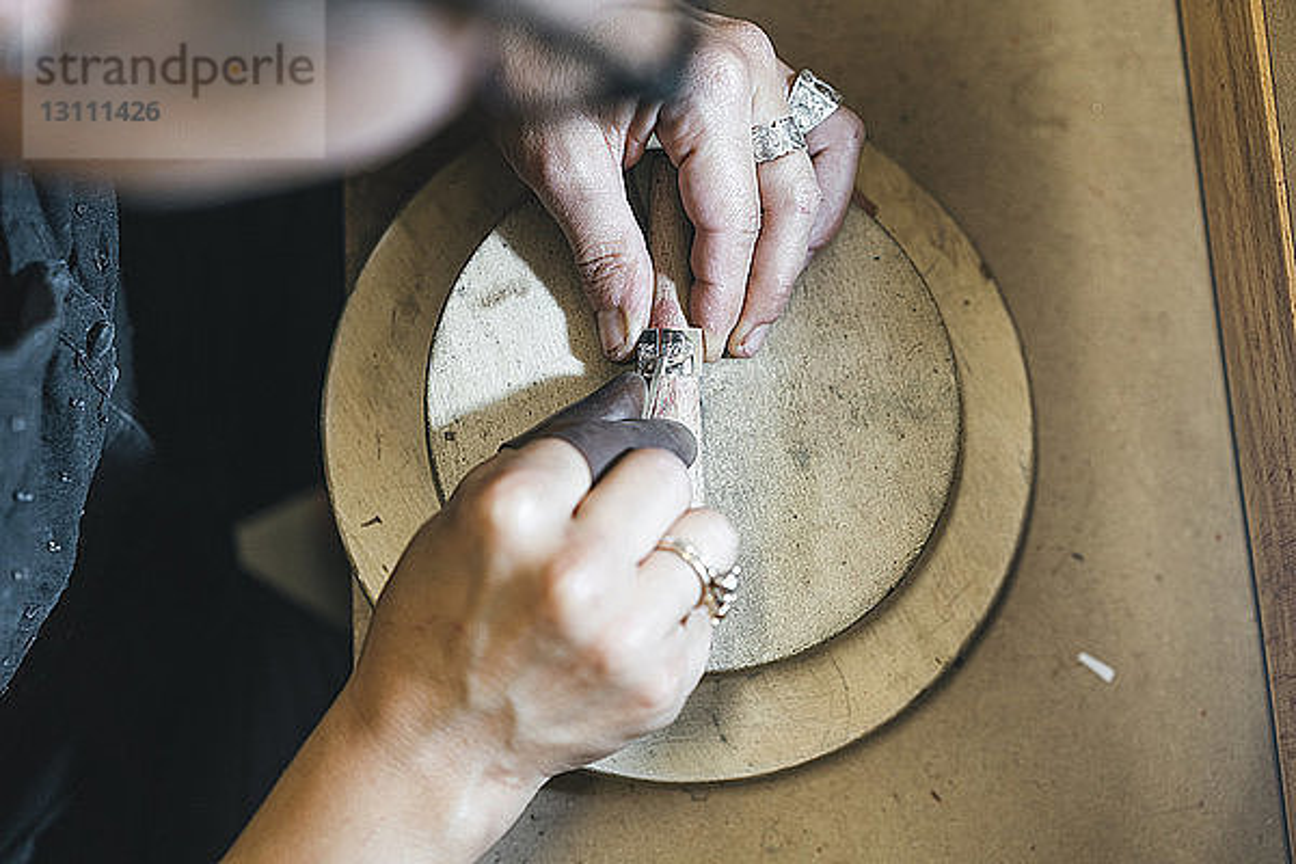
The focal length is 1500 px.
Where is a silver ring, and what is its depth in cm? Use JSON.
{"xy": [707, 577], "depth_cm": 36.8}
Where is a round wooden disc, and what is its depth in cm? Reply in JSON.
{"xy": [772, 690], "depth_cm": 43.2}
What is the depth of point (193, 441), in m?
0.56
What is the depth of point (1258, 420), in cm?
45.6
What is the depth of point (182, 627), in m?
0.53
